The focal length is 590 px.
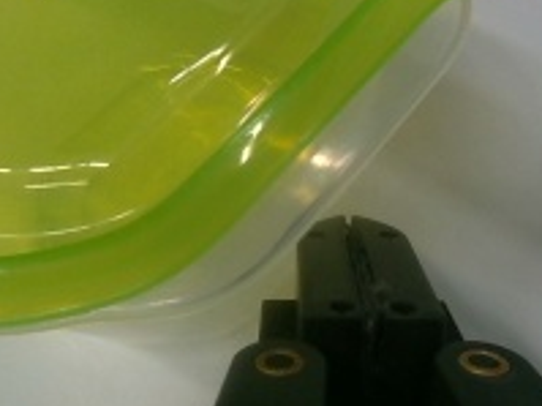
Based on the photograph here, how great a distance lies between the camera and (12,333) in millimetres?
114

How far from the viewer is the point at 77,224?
118mm

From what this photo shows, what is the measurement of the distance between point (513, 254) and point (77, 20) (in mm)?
128

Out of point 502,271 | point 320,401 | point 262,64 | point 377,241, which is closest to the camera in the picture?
point 320,401

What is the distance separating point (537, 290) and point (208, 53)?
0.092m

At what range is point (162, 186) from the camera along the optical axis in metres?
0.119

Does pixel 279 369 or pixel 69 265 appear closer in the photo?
pixel 279 369

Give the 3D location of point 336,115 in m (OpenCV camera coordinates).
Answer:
(0.014, -0.018, 0.125)

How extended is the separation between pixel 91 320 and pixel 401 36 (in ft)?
0.292

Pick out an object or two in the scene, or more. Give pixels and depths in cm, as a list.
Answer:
- lime-green lid (66, 91): 14.8 cm

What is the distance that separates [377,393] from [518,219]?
62mm

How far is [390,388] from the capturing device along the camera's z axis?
76 millimetres

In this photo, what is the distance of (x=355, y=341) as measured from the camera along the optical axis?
7.7 cm

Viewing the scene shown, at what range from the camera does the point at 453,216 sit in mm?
123

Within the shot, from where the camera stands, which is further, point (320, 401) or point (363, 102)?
point (363, 102)

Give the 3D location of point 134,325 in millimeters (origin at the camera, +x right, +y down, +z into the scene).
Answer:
(-25, 23, 109)

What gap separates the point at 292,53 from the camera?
0.139m

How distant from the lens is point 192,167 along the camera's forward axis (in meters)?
0.121
